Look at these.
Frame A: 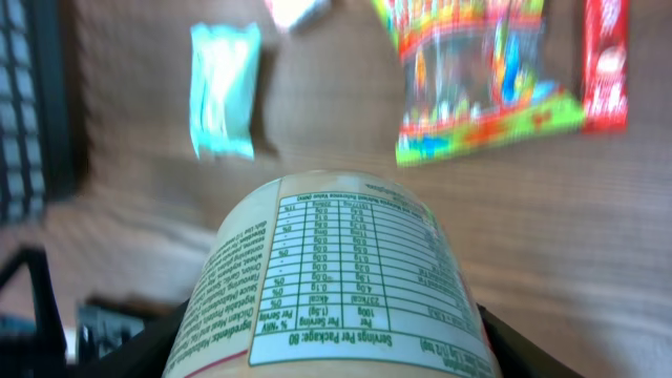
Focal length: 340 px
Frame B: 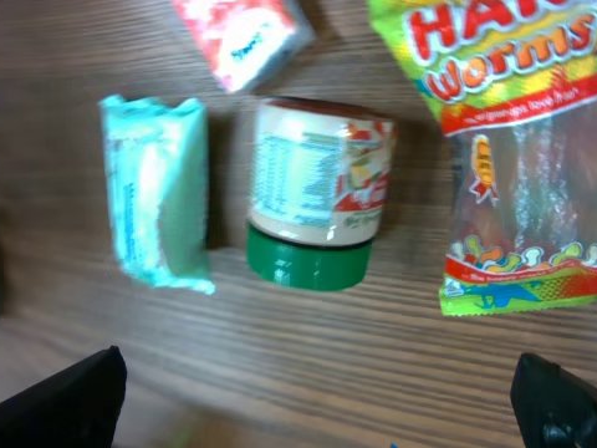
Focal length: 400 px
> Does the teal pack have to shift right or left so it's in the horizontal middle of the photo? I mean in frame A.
right
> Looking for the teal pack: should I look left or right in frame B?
left
